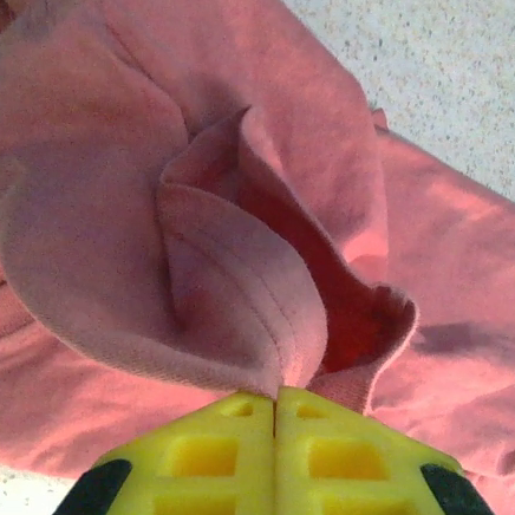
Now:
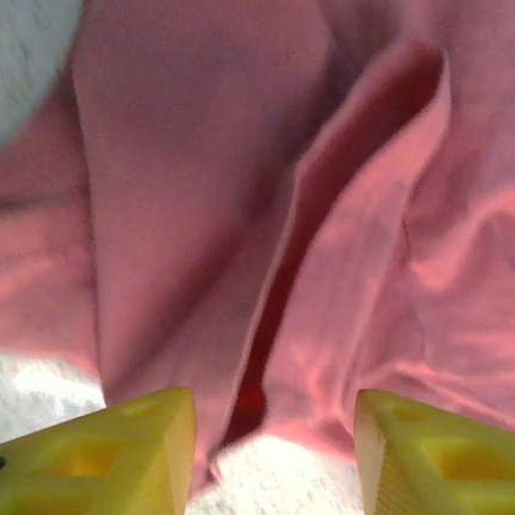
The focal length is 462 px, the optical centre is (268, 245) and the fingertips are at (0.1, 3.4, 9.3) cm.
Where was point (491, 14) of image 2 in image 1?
[318, 106]
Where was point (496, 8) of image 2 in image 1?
[321, 101]
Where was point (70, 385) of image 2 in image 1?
[1, 486]
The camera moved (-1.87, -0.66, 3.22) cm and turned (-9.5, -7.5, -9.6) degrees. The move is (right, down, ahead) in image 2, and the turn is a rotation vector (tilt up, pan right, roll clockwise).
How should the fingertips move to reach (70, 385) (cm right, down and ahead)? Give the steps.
Match in image 1: (1, 486)
Lens distortion: small
With the camera's turn undone = (1, 486) rotated by (9.5, 7.5, 9.6) degrees = (64, 348)
Parallax in y = 348 - 385 = -37 px
Pixels from centre = 348 - 245 = 103 px
Depth = (focal length * move down - pixels from centre * move ahead) / parallax = (462 * (-0.66) - 103 * 3.22) / (-37) = (-304.92 - 331.66) / (-37) = -636.58 / (-37) = 17.2 cm
Right of the camera = (x - centre x) * depth / focal length = (70 - 268) * 17.2 / 462 = -7.4 cm
Down from the camera = (y - centre y) * depth / focal length = (385 - 245) * 17.2 / 462 = 5.2 cm
From the fingertips = (right, down, depth) - fingertips = (-7.4, 5.2, 17.2) - (0.1, 3.4, 9.3) = (-7.5, 1.8, 7.9) cm
Is that point where the fingertips would close? no
